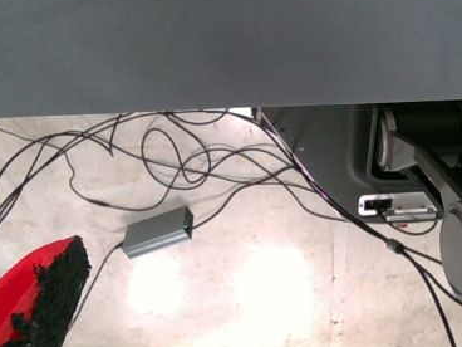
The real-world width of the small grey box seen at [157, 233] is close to 0.1 m.
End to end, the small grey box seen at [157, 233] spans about 0.2 m.
